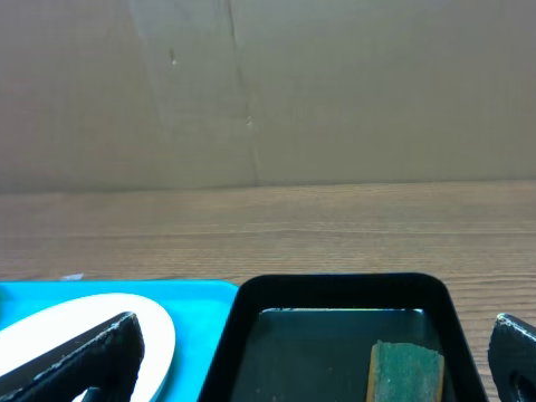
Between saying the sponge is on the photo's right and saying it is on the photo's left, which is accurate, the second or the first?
The first.
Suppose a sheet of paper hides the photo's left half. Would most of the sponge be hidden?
No.
